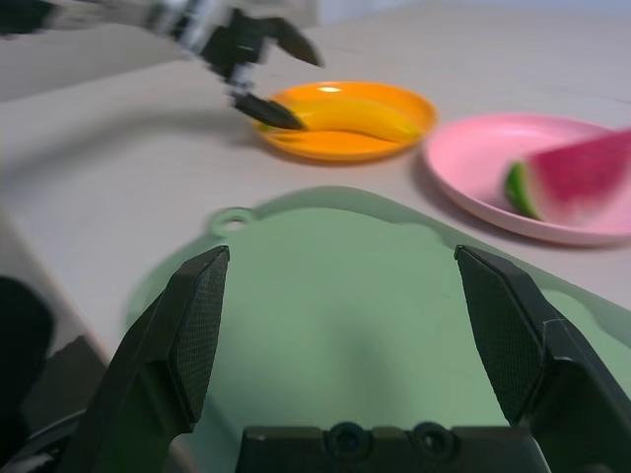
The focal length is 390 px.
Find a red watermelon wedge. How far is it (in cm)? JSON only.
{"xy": [564, 186], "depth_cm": 26.3}
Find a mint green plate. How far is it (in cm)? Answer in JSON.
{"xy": [345, 319], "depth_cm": 22.0}
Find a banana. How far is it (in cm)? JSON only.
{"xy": [340, 113], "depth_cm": 42.0}
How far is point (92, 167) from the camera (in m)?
0.37
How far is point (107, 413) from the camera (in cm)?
6.7
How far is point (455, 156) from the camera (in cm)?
35.6
